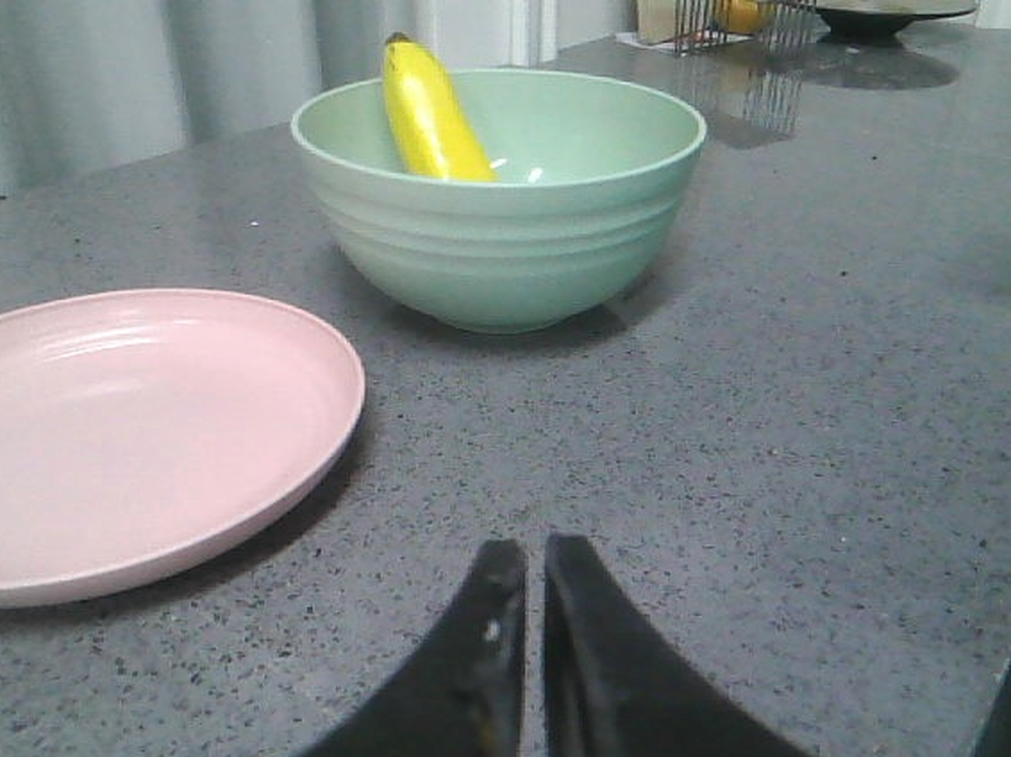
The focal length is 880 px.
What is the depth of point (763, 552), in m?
0.313
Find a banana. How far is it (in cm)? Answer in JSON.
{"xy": [436, 143], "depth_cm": 45.7}
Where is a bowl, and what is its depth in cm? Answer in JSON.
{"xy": [513, 254], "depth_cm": 36.3}
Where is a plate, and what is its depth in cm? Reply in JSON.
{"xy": [143, 427], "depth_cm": 36.1}
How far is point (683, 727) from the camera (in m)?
0.068
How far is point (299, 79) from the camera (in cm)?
75.4
